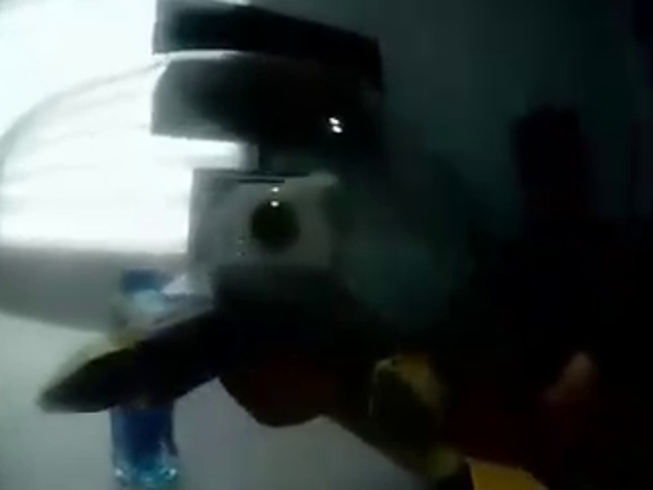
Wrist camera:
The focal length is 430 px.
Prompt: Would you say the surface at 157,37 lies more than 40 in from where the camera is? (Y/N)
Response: N

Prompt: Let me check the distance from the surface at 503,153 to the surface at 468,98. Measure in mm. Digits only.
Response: 200

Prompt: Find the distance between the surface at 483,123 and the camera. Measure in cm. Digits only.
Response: 127.9

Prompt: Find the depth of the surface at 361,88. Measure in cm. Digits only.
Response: 108.6

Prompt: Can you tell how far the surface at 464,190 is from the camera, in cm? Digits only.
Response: 126.5

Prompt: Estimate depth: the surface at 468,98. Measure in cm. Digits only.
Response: 128.2

